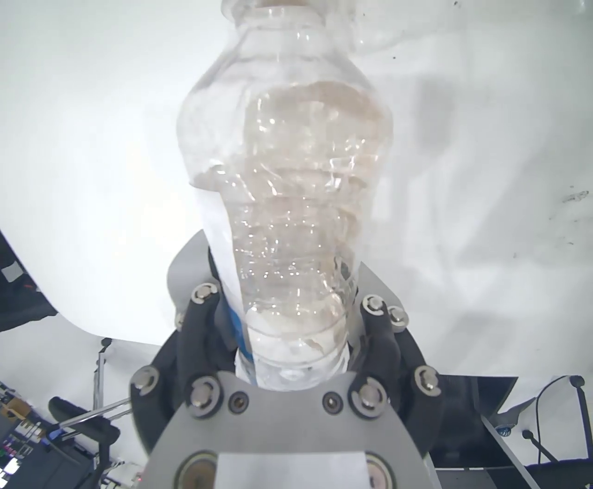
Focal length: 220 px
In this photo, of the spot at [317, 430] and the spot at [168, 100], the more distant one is the spot at [168, 100].
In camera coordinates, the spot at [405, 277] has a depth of 13.5 cm.
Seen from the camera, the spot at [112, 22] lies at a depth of 10.4 cm.
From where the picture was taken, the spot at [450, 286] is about 13.3 cm away.
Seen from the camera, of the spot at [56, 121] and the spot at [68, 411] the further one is the spot at [68, 411].
